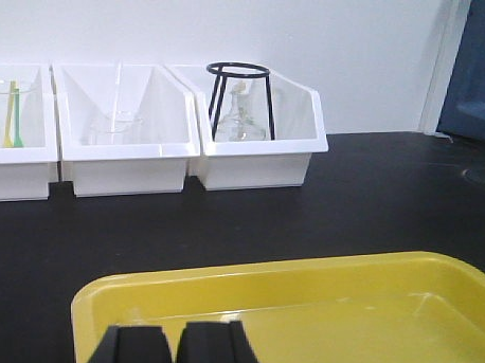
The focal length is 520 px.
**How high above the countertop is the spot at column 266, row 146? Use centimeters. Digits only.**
6.2

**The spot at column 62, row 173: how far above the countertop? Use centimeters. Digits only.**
2.3

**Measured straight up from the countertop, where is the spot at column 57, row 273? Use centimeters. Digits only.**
0.0

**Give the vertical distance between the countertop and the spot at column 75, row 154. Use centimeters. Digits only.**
6.1

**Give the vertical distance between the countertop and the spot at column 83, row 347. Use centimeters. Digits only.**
3.2

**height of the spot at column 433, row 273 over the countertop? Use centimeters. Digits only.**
2.3

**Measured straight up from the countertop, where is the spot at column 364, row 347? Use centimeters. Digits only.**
0.0

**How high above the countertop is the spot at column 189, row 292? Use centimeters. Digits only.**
2.3

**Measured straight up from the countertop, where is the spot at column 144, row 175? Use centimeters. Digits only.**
2.7

